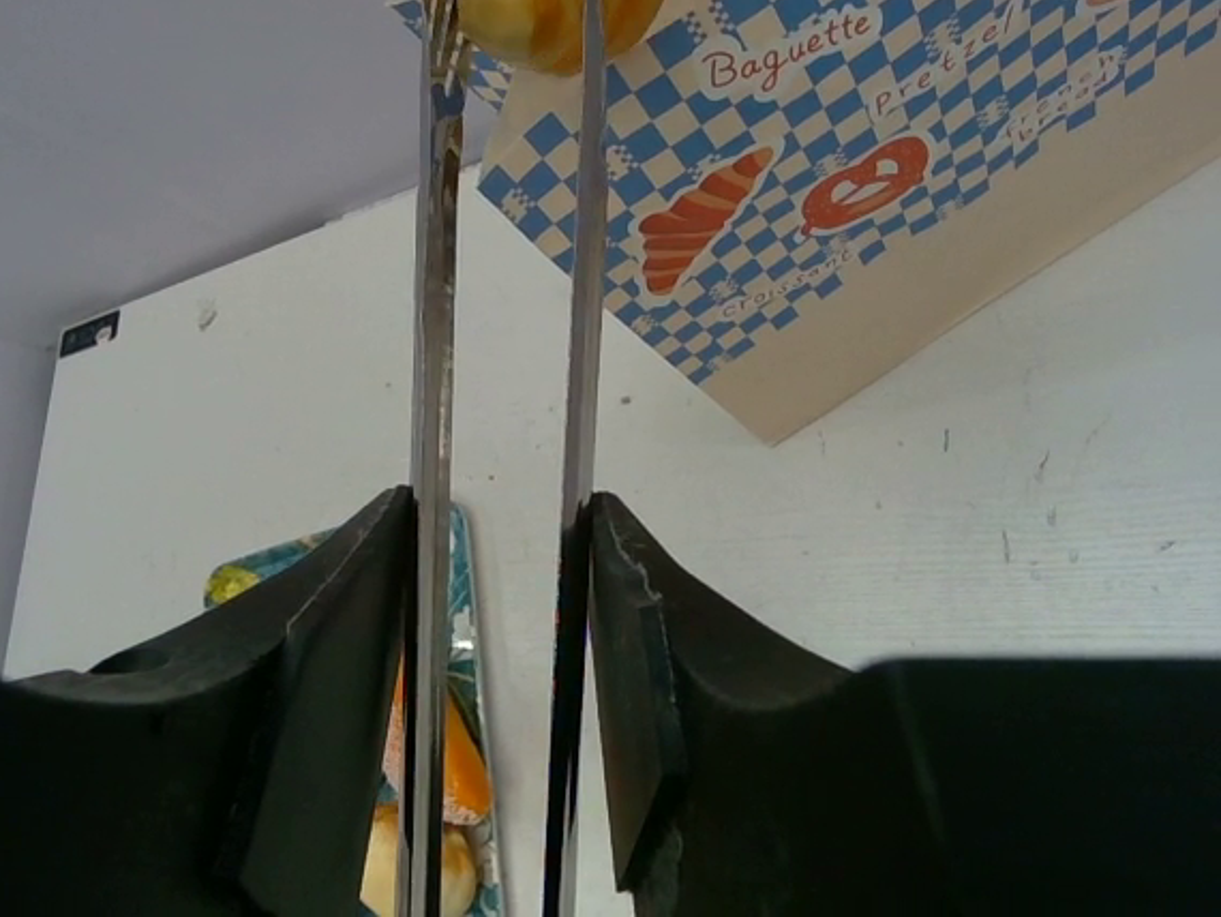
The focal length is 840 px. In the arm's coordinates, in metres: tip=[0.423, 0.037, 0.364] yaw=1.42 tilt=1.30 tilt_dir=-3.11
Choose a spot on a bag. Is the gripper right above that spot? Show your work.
Bag: pixel (947, 48)
Spot straight below the gripper: (890, 655)
Offset right in the picture ≈ 0.083 m
Offset up in the picture ≈ 0.175 m
Picture right, in the arm's axes = (cos(yaw), sin(yaw)) = (cos(1.42), sin(1.42)) = (0.150, 0.989)
Picture up, in the arm's axes = (-sin(yaw), cos(yaw)) = (-0.989, 0.150)
Move = offset right · picture right + offset up · picture up = 0.083 · (0.150, 0.989) + 0.175 · (-0.989, 0.150) = (-0.161, 0.108) m
New position = tip + move = (0.423, 0.037) + (-0.161, 0.108) = (0.262, 0.145) m
Distance to move = √((-0.161)² + 0.108²) = 0.194 m
Lined up (within 0.02 m)? 0.194 ≥ 0.02, so no
